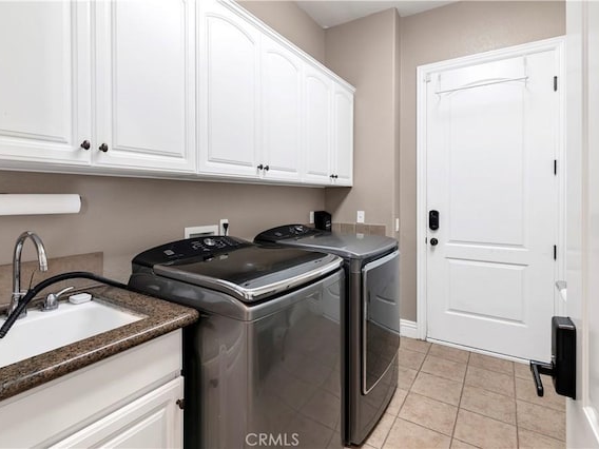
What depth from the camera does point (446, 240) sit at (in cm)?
283

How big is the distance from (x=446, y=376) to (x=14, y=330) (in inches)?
97.6

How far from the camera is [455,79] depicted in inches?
108

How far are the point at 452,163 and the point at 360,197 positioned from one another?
0.82m

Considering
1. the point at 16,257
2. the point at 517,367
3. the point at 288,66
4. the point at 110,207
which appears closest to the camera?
the point at 16,257

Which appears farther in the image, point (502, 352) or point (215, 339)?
point (502, 352)

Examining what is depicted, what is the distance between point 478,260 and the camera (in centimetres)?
271

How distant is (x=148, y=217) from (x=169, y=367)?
0.79m

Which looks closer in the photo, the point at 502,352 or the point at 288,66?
the point at 288,66

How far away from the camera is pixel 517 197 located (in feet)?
8.32

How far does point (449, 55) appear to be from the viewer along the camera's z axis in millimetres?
2772

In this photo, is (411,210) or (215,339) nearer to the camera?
(215,339)

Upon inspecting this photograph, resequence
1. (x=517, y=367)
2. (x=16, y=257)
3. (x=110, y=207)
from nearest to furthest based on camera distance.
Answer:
1. (x=16, y=257)
2. (x=110, y=207)
3. (x=517, y=367)

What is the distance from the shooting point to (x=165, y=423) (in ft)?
3.48

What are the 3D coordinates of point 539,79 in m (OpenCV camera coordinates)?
(1.79, -1.08, 2.45)

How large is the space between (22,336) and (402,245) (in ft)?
8.82

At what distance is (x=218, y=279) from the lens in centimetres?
115

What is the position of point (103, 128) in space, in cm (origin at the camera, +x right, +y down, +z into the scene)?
(-67, -33, 113)

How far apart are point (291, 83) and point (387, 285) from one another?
140 cm

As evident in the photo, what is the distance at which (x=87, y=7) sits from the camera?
106 centimetres

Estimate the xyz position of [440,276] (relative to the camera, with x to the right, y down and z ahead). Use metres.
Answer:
(1.23, 0.45, 2.87)

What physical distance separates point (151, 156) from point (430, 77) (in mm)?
2524

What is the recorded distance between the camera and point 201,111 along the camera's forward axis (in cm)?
149
